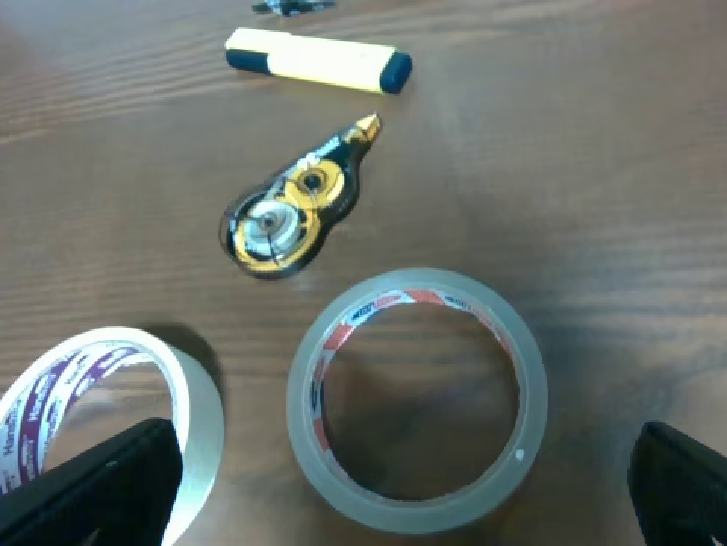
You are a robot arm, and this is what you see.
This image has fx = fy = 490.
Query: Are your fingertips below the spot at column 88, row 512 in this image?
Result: No.
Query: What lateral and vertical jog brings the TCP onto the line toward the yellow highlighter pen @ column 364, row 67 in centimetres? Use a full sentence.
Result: To face the yellow highlighter pen head-on, the hand should translate 1.9 centimeters left and 5.6 centimeters up.
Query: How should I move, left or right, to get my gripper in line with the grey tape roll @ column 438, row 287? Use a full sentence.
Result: The grey tape roll @ column 438, row 287 lies to the gripper's right.
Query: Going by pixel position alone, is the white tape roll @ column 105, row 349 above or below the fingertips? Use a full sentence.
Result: The white tape roll @ column 105, row 349 appears above the fingertips in the camera image.
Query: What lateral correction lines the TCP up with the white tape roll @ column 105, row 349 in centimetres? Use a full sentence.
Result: To line the gripper up with the white tape roll @ column 105, row 349, it needs to move 12.3 centimeters left.
